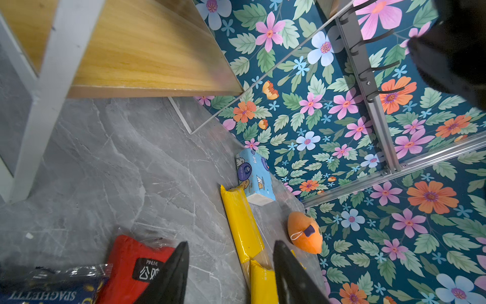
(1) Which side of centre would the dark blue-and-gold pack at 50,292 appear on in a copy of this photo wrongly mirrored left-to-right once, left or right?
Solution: right
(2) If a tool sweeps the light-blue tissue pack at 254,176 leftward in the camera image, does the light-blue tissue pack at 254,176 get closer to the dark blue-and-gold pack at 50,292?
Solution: yes
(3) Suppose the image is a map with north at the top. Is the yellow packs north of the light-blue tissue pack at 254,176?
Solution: no
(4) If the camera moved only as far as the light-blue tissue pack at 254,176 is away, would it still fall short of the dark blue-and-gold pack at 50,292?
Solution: no
